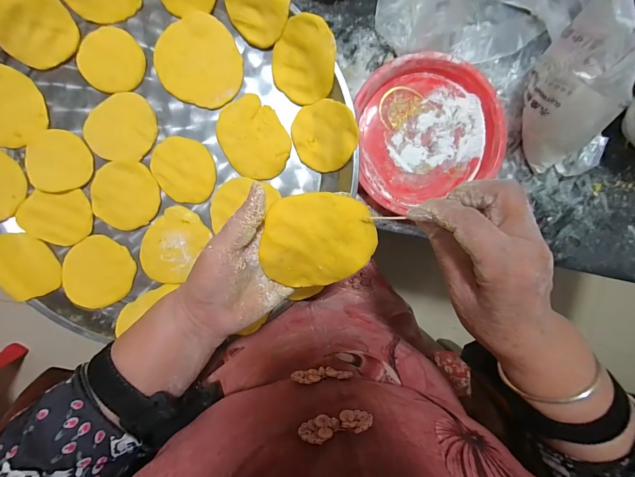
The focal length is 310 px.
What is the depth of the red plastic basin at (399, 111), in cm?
37.8
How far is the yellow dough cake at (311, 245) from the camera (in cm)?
24.3
